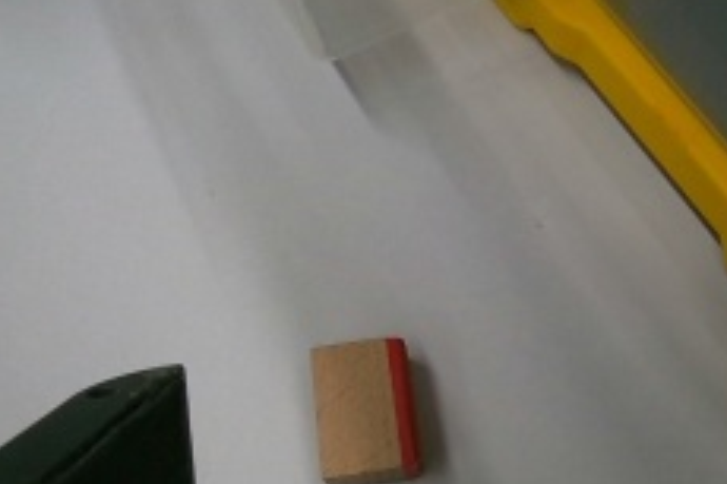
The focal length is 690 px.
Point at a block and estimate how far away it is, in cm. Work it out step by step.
Position in the image: (365, 412)
Edge pixels: (357, 340), (373, 481)
Span in pixels = √((373 - 357)² + (481 - 340)²) = 142 px
True span ≈ 3.7 cm
Depth = focal length × true span / span in pixels = 690 × 3.7 / 142 = 18.0 cm
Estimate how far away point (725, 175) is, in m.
0.189
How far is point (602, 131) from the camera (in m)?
0.226
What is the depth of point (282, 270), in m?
0.206
